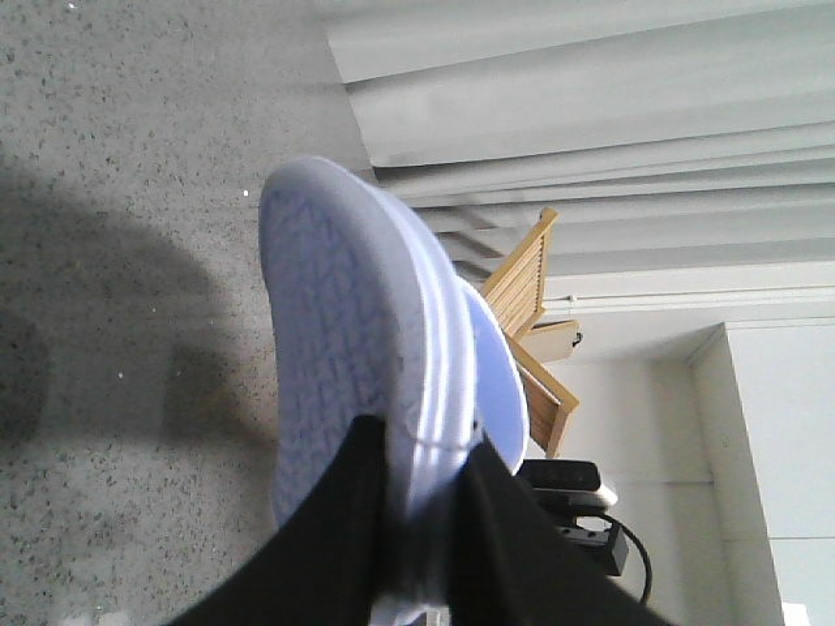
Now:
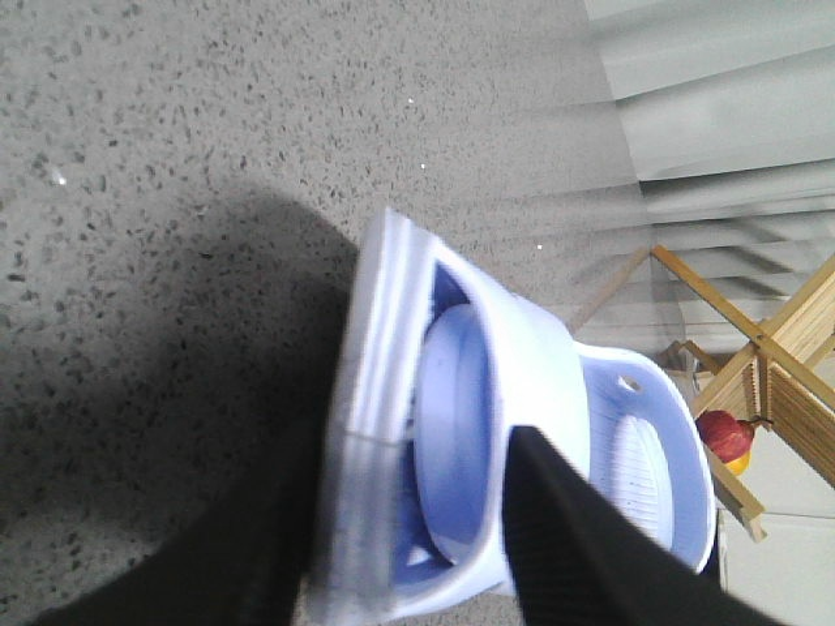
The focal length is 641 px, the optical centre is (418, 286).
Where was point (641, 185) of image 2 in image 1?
[374, 171]
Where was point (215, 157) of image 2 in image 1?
out of view
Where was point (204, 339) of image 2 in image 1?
out of view
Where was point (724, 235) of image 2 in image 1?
[448, 221]
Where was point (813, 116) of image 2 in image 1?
[507, 116]
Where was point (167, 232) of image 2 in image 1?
out of view
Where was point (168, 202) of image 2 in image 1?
out of view
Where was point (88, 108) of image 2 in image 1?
out of view
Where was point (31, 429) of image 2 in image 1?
out of view
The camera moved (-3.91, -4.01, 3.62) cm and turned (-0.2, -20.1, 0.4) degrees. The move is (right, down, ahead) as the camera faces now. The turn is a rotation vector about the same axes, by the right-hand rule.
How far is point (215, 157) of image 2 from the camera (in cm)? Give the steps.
Match in image 1: out of view, so can't triangulate
Depth by eye ≈ 16.9 cm
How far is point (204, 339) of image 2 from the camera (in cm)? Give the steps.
Match in image 1: out of view, so can't triangulate
Depth by eye ≈ 16.2 cm
